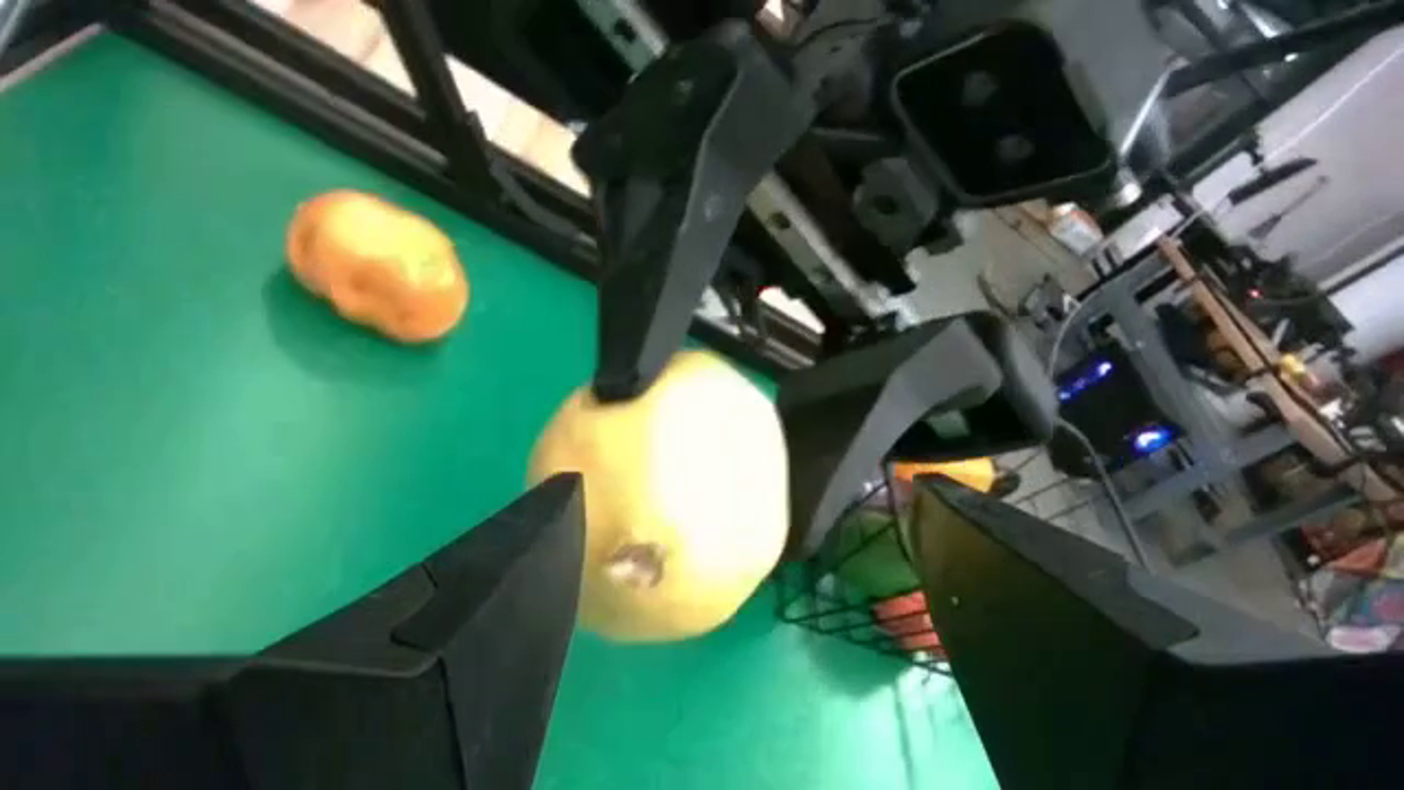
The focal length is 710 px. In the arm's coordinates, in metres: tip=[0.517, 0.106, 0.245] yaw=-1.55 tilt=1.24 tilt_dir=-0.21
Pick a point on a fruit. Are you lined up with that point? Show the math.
Fruit: pixel (670, 494)
Where the gripper would land if lowered vertically: (691, 575)
Offset right in the picture ≈ -0.009 m
Offset up in the picture ≈ 0.009 m
Picture right, in the arm's axes = (cos(yaw), sin(yaw)) = (cos(-1.55), sin(-1.55)) = (0.021, -1.000)
Picture up, in the arm's axes = (-sin(yaw), cos(yaw)) = (1.000, 0.021)
Move = offset right × picture right + offset up × picture up = -0.009 × (0.021, -1.000) + 0.009 × (1.000, 0.021) = (0.009, 0.009) m
New position = tip + move = (0.517, 0.106) + (0.009, 0.009) = (0.526, 0.115) m
Length of the move = √(0.009² + 0.009²) = 0.013 m
Lined up (within 0.02 m)? 0.013 < 0.02, so yes
